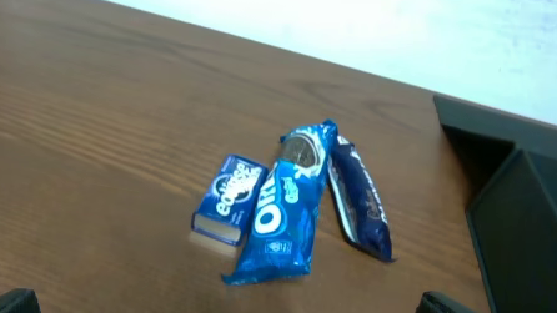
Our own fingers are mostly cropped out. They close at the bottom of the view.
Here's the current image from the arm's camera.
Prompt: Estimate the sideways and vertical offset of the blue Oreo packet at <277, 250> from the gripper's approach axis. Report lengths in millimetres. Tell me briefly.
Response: Move 35 millimeters right and 92 millimeters down.

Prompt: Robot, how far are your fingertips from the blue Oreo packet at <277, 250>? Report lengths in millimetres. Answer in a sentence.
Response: The fingertips are 174 millimeters from the blue Oreo packet at <277, 250>.

